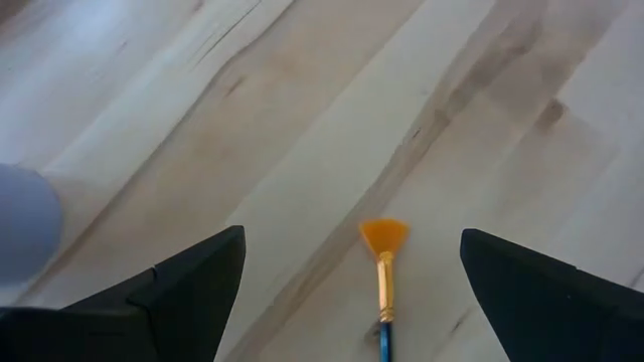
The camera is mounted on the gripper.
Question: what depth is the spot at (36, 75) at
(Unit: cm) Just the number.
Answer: 17.1

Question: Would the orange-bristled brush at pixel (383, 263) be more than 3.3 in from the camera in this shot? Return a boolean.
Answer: True

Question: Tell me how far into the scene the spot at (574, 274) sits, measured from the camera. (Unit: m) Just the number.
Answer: 0.072

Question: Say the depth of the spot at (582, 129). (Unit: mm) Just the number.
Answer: 172

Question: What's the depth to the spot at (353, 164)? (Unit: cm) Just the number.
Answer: 16.8

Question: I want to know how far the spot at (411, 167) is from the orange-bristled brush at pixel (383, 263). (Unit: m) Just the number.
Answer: 0.051

